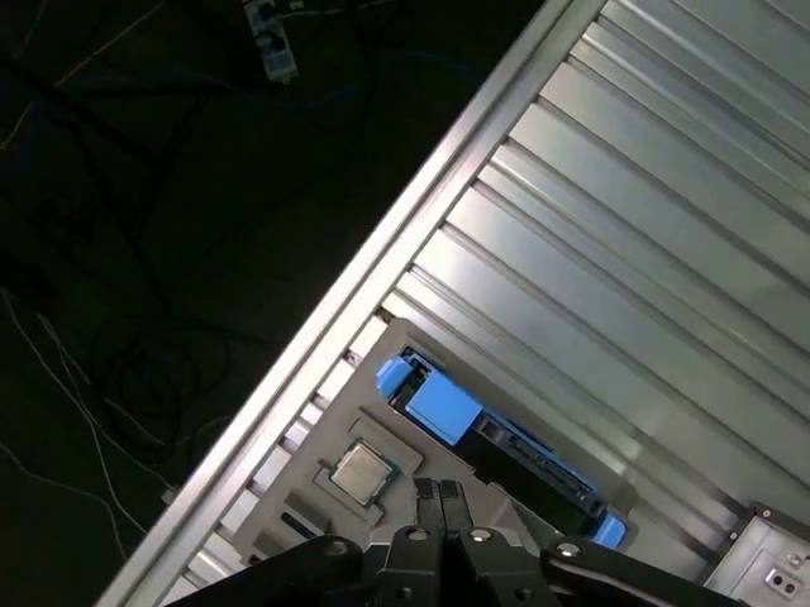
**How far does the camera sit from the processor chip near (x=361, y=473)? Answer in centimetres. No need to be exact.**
35 cm

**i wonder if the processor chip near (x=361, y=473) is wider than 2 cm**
yep

